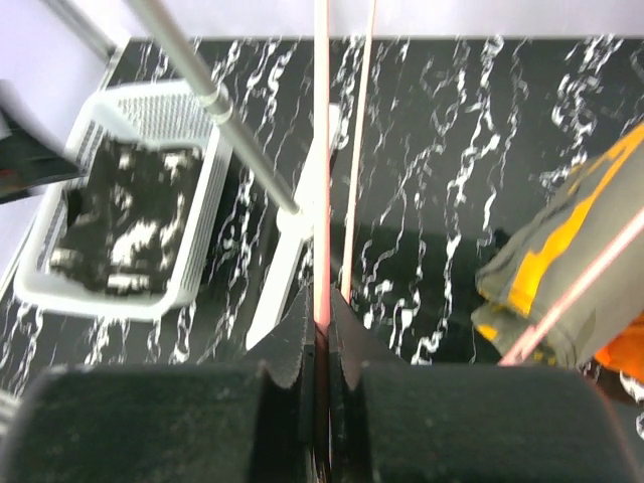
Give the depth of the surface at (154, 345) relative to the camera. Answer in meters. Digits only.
0.567

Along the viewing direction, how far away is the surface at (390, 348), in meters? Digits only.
0.087

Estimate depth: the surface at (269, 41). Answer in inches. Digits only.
28.2

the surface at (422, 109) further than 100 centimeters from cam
no

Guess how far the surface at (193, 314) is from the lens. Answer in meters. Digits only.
0.568

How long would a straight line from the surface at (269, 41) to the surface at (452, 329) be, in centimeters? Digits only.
59.0

